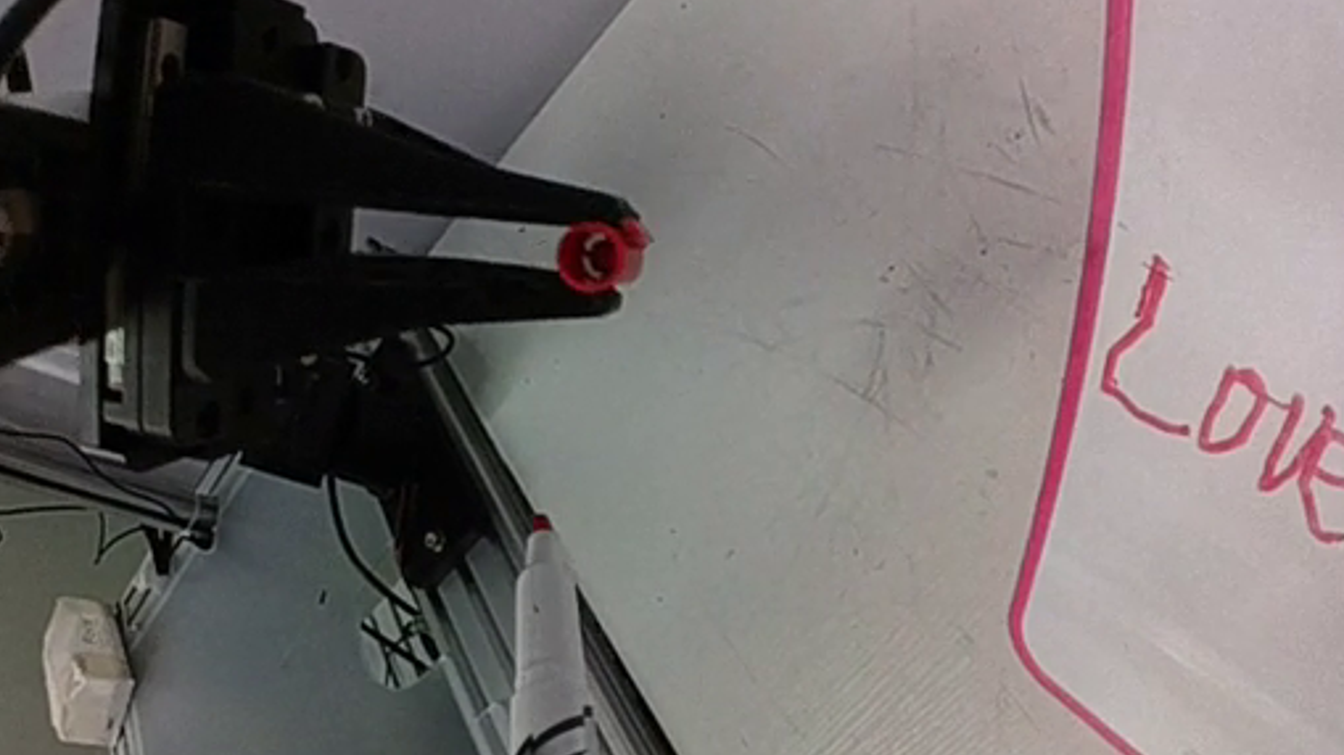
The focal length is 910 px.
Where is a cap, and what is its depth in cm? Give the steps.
Position in the image: (595, 254)
Opposite edges: (557, 261), (642, 255)
Span in the image = sqrt((642 - 557)**2 + (261 - 255)**2) = 85 px
True span ~ 1.5 cm
Distance from the camera = focal length * true span / span in the image = 910 * 1.5 / 85 = 16.1 cm
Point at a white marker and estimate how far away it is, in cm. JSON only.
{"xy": [555, 732], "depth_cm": 9.8}
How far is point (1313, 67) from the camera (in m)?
0.119
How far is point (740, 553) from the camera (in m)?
0.436
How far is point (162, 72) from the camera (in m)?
0.161
